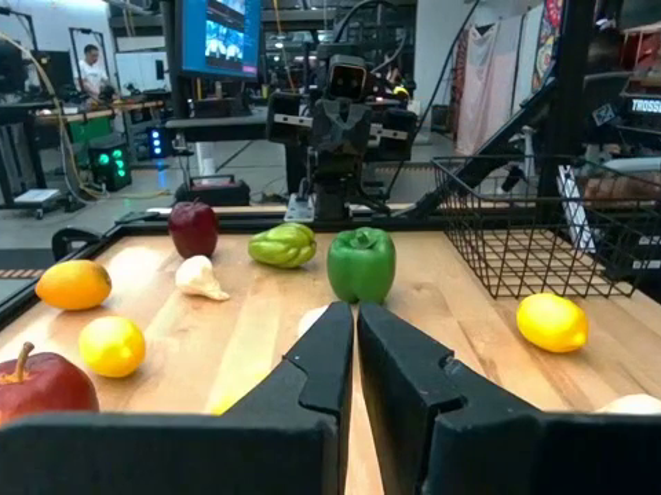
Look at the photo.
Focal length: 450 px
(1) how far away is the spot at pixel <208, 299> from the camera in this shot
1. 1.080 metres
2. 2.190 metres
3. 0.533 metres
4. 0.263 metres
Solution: 3.
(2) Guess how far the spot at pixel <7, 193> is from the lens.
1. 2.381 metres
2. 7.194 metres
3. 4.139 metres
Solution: 3.
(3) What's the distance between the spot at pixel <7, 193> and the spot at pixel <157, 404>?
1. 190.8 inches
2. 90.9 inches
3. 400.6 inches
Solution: 1.
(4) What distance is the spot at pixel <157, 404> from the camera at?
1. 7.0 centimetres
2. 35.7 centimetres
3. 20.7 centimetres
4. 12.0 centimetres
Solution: 2.
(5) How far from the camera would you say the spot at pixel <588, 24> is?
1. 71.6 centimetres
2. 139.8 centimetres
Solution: 1.
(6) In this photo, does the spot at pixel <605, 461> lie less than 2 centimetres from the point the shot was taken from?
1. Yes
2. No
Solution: 2.
